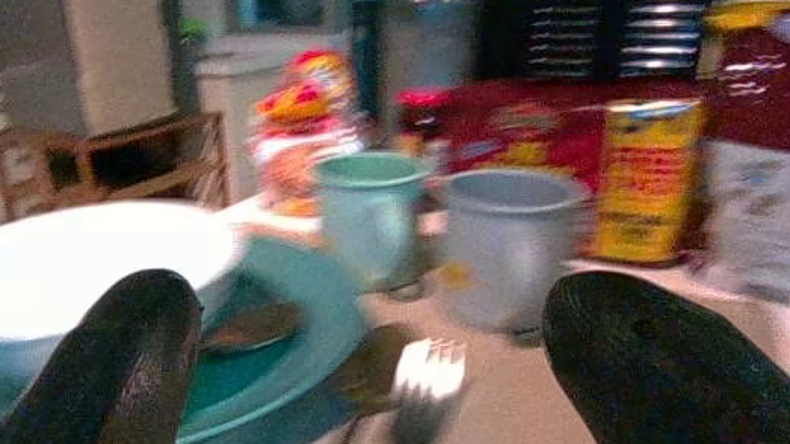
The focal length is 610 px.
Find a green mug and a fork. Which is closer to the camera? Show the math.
Green mug: pixel (372, 212), depth ≈ 39.1 cm
Fork: pixel (411, 391), depth ≈ 29.4 cm
Depths: 29.4 < 39.1
Answer: fork
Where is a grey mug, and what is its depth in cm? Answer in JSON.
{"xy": [500, 246], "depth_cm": 34.7}
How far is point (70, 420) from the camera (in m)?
0.062
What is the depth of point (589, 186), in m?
0.434
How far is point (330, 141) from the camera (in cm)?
55.2
